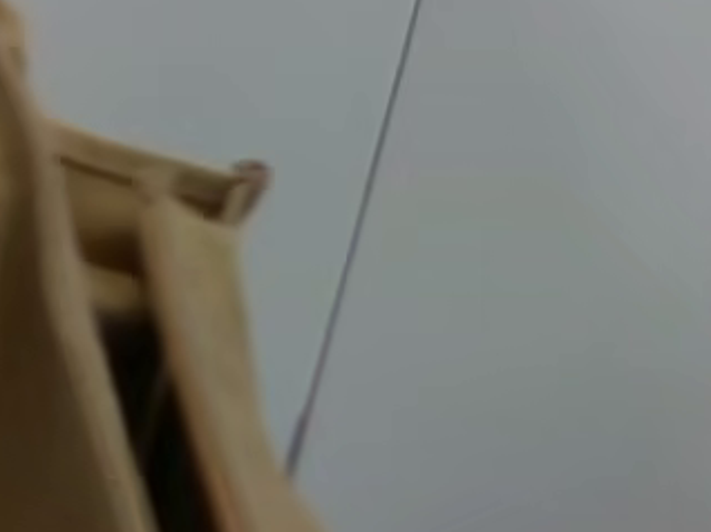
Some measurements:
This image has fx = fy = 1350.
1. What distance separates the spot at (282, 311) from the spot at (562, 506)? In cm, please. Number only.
17.1
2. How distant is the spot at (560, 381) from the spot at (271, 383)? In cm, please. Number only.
14.8
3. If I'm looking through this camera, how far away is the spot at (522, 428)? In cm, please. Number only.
62.6
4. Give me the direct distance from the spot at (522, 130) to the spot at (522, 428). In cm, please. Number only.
14.4
